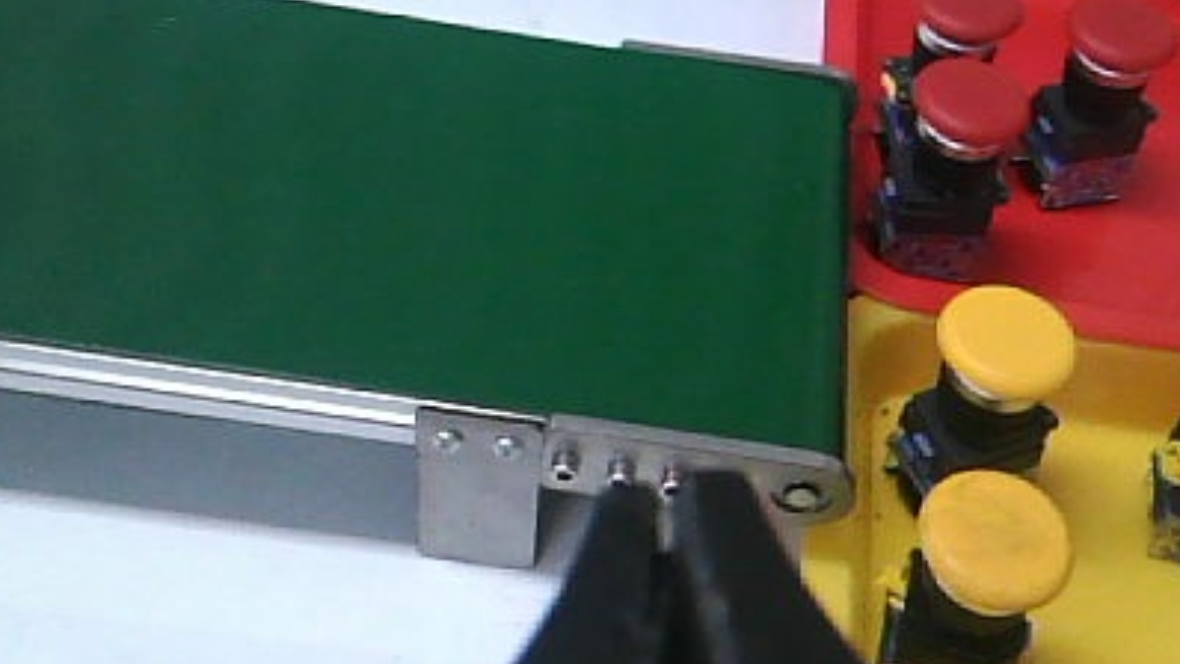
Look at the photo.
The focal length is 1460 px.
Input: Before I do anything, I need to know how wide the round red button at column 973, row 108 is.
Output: Somewhere near 3.6 cm.
